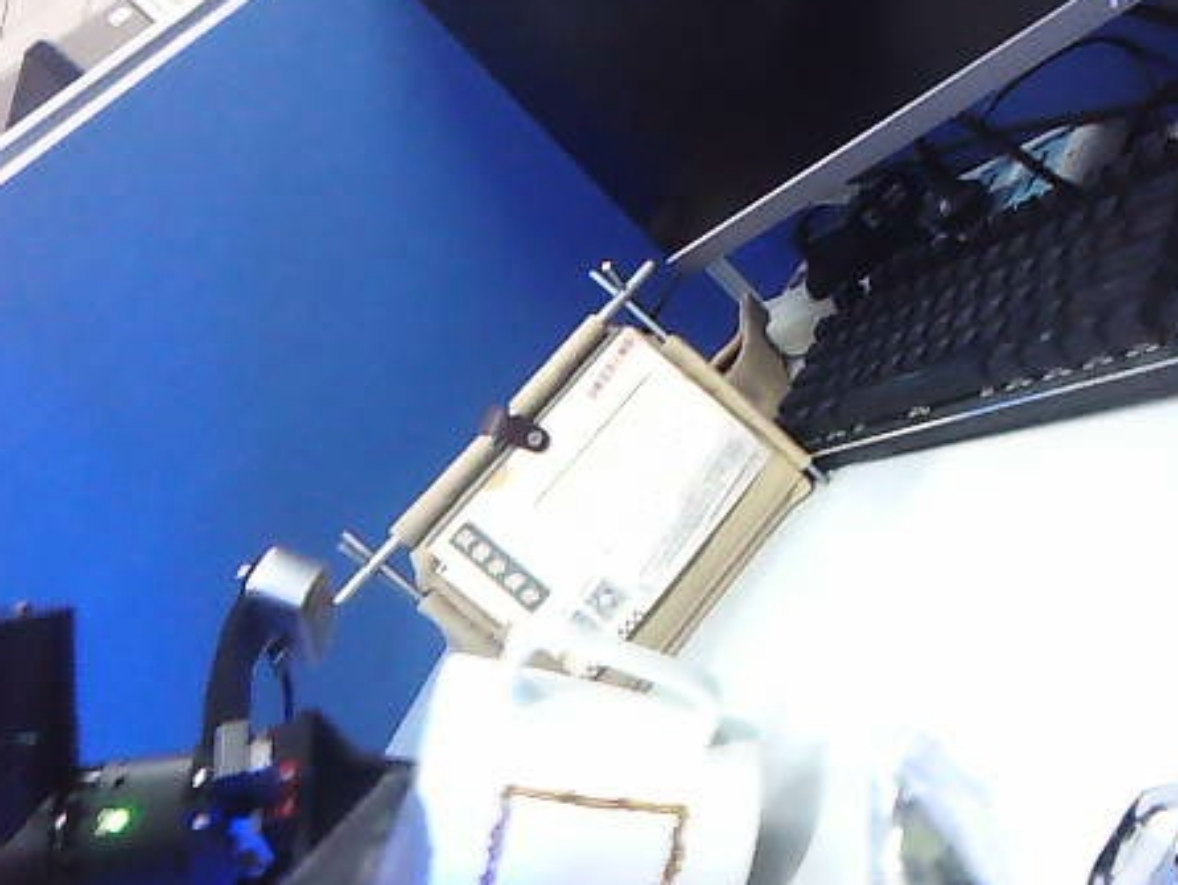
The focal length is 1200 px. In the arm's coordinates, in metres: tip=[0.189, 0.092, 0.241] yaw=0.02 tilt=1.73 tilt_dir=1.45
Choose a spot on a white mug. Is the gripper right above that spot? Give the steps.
White mug: at (571, 791)
Spot straight below the gripper: below the image
Offset right in the image ≈ -0.195 m
Offset up in the image ≈ 0.264 m
Image right, in the arm's axes = (cos(yaw), sin(yaw)) = (cos(0.02), sin(0.02)) = (1.000, 0.020)
Image up, in the arm's axes = (-sin(yaw), cos(yaw)) = (-0.020, 1.000)
Move = offset right · image right + offset up · image up = -0.195 · (1.000, 0.020) + 0.264 · (-0.020, 1.000) = (-0.200, 0.260) m
Target = tip + move = (0.189, 0.092) + (-0.200, 0.260) = (-0.011, 0.352) m
Distance to move = √((-0.200)² + 0.260²) = 0.328 m
Lined up (within 0.02 m)? 0.328 ≥ 0.02, so no
